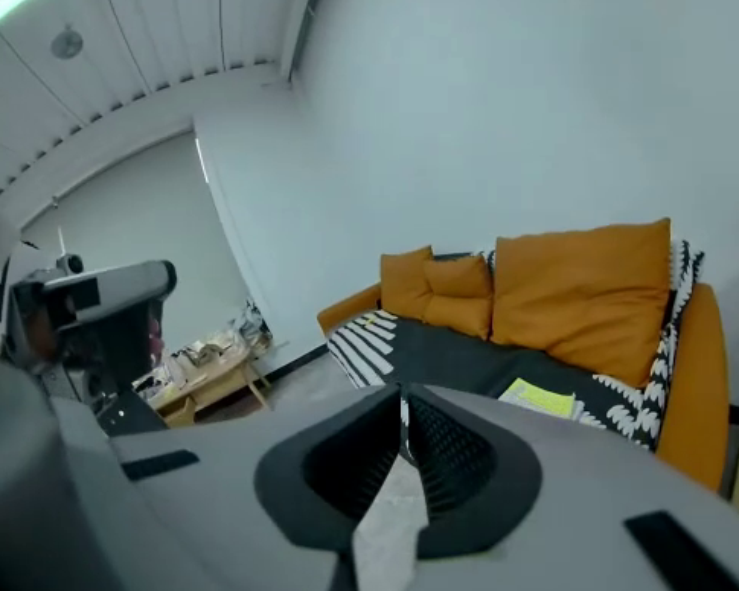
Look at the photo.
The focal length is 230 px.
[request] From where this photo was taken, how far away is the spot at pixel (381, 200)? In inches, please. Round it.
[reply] 63 in.
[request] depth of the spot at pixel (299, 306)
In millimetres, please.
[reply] 2405 mm.
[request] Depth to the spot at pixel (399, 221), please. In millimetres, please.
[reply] 1501 mm.
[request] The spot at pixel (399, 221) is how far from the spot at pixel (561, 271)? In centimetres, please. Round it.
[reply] 113 cm.
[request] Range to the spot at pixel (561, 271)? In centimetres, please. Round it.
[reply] 52 cm.
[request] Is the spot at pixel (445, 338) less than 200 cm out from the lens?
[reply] Yes.
